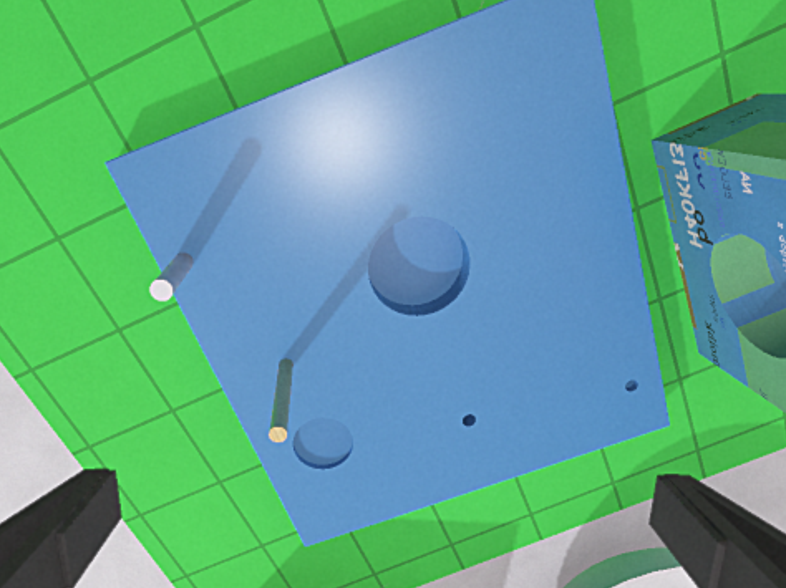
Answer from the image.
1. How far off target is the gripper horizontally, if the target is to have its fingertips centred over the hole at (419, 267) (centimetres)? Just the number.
3
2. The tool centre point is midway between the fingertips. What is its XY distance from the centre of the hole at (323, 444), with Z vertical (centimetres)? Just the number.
7
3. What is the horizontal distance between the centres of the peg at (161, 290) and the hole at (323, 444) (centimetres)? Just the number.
9
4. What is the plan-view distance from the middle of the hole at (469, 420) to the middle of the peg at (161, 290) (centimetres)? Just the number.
13
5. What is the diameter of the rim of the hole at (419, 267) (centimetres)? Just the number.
4
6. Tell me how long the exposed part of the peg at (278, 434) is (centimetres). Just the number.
5
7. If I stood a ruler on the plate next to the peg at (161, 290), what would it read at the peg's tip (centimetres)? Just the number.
3
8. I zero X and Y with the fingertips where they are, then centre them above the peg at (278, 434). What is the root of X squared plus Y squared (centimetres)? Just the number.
4
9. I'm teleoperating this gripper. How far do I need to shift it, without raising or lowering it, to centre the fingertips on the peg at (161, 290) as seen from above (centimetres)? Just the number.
6
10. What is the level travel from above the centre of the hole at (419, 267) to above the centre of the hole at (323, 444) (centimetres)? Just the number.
8
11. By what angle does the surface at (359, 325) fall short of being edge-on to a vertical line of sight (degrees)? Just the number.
90
